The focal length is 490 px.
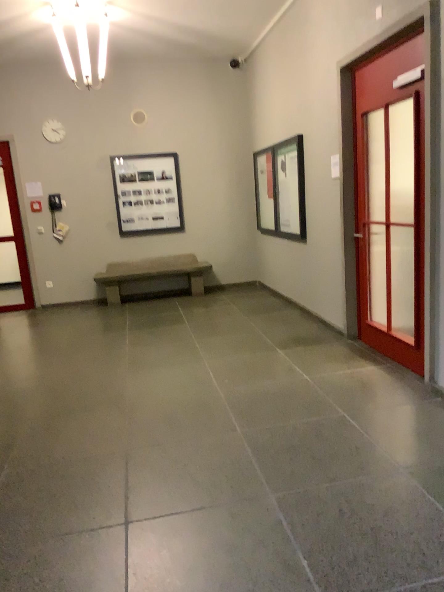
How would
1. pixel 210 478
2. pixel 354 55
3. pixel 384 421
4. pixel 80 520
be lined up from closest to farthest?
pixel 80 520, pixel 210 478, pixel 384 421, pixel 354 55

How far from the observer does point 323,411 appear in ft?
10.1

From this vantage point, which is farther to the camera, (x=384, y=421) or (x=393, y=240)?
(x=393, y=240)

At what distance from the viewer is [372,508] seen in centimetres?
216

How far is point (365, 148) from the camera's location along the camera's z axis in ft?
14.0

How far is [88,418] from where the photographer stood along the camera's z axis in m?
3.27

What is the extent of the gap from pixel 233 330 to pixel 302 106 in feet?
7.84

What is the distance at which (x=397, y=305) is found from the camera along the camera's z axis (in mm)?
3852

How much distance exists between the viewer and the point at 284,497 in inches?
90.0

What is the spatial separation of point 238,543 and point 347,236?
300 cm

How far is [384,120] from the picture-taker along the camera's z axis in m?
3.83

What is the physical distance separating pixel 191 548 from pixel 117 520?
0.41m

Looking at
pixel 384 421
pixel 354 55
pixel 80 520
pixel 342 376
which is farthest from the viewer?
pixel 354 55

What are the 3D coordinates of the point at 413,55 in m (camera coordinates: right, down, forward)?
(1.23, -1.49, 3.13)

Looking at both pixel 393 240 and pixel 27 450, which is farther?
pixel 393 240

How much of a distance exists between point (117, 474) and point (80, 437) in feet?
1.78

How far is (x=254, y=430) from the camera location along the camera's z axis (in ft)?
9.64

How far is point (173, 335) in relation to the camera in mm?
4988

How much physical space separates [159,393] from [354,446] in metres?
1.50

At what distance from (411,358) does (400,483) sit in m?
1.39

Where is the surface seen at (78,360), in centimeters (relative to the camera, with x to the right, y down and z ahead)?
(-129, 65, 444)

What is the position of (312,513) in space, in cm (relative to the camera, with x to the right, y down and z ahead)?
(40, 99, 216)

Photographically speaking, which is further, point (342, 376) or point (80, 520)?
point (342, 376)
